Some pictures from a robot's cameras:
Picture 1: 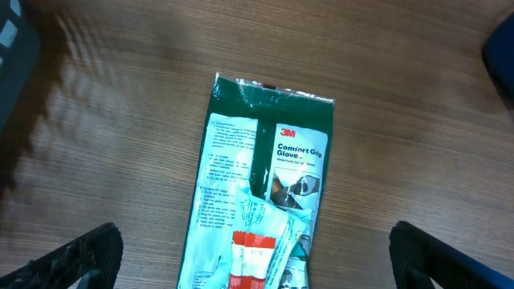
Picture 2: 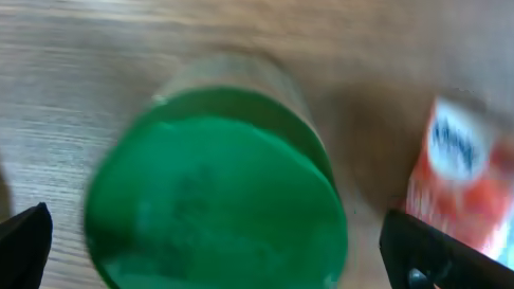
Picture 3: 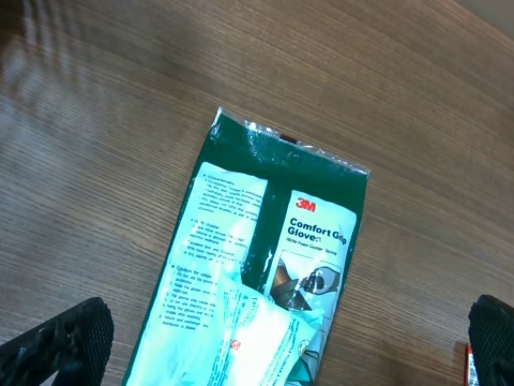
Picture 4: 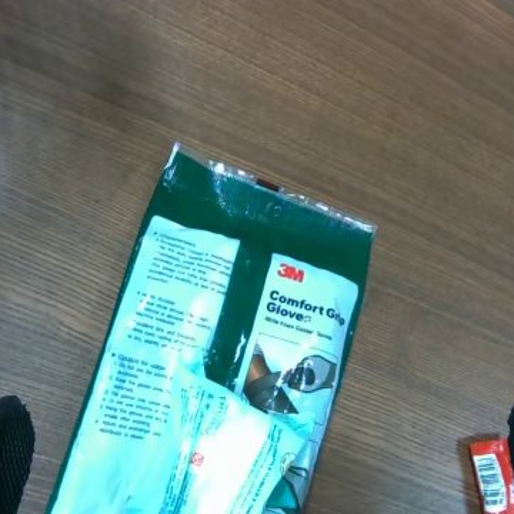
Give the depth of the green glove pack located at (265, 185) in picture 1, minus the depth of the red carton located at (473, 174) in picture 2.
0.149 m.
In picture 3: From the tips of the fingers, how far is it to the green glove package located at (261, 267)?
0.157 m.
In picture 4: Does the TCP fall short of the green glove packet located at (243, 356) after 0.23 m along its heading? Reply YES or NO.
NO.
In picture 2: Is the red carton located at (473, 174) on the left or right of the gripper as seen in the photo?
Right.
